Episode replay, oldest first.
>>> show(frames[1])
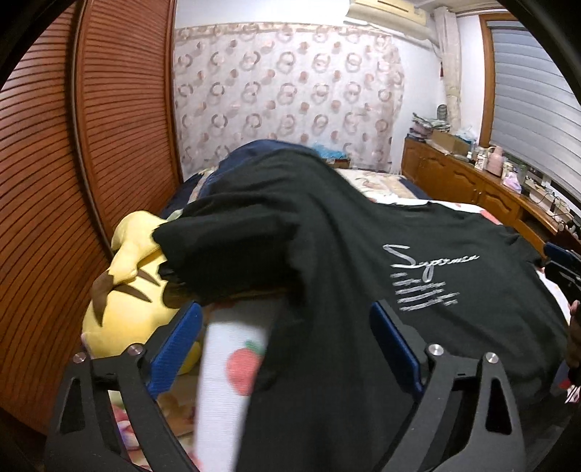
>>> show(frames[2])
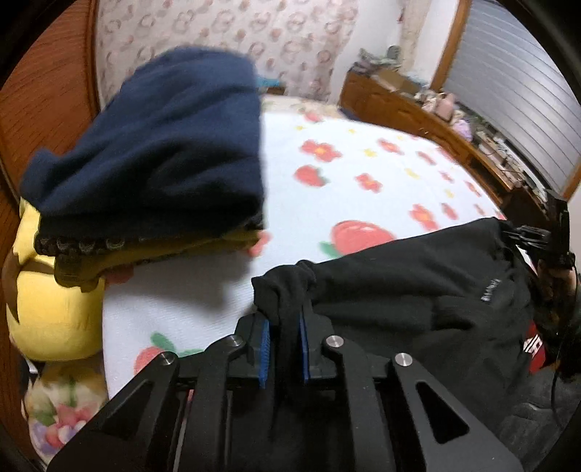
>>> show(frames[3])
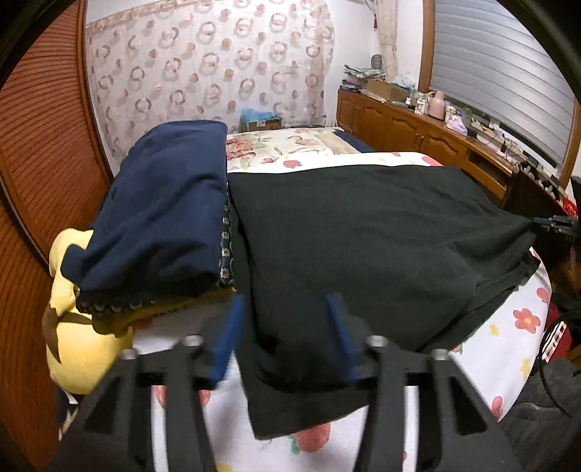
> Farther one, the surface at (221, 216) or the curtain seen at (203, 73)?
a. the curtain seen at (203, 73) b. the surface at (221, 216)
a.
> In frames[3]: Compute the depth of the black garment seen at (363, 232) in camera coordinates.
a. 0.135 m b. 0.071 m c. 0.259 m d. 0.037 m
c.
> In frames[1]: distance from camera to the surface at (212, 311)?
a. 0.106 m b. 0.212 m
b.
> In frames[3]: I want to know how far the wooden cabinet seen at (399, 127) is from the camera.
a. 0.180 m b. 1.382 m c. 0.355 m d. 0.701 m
b.
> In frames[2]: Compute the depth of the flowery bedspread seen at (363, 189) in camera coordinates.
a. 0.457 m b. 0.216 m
b.
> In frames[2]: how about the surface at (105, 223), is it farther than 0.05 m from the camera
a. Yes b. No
a.
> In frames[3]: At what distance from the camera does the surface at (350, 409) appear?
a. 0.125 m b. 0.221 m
a.
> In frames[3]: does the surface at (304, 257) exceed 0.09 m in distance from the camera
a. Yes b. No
a.
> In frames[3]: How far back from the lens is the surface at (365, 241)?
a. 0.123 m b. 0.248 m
b.
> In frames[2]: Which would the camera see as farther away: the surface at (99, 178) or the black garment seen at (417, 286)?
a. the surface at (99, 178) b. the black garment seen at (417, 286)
b.
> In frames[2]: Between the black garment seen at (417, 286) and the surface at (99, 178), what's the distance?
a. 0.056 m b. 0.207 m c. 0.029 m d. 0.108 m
b.
